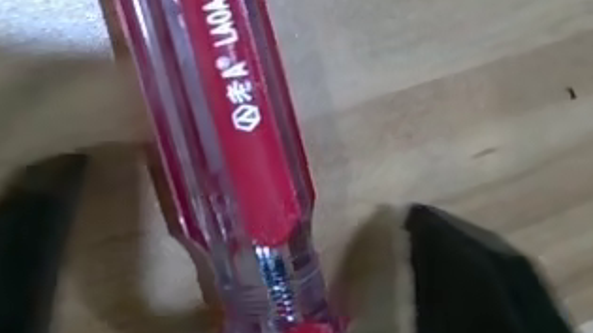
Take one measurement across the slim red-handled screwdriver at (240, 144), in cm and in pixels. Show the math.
Physical size ≈ 2.2 cm
Opposite edges: (161, 166), (299, 128)
Size in pixels = √((299 - 161)² + (166 - 128)²) = 143 px
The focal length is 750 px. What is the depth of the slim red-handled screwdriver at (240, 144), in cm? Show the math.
Depth = focal length × physical size / size in pixels = 750 × 2.2 / 143 = 11.5 cm
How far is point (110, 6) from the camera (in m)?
0.123
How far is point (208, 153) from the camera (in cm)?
11.0
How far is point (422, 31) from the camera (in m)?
0.135
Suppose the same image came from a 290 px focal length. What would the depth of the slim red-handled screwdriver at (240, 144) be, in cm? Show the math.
Depth = focal length × physical size / size in pixels = 290 × 2.2 / 143 = 4.5 cm
